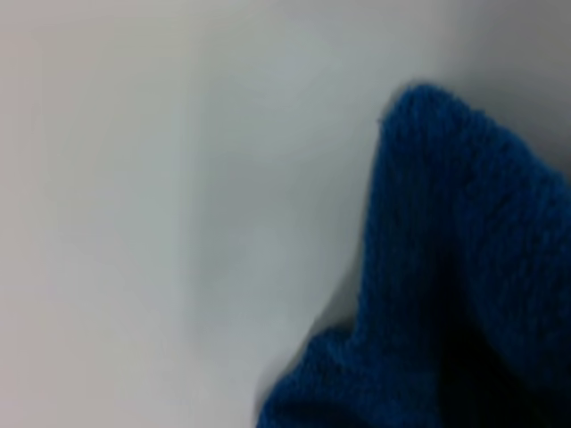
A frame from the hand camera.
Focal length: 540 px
Straight-line distance, pixel [351, 128] to pixel [339, 113]? [cm]
Answer: 0.4 cm
Need depth of pixel [422, 376] from the camera. [cm]
Answer: 12.1 cm
distance from camera to pixel [45, 17]? [cm]
Answer: 10.6 cm
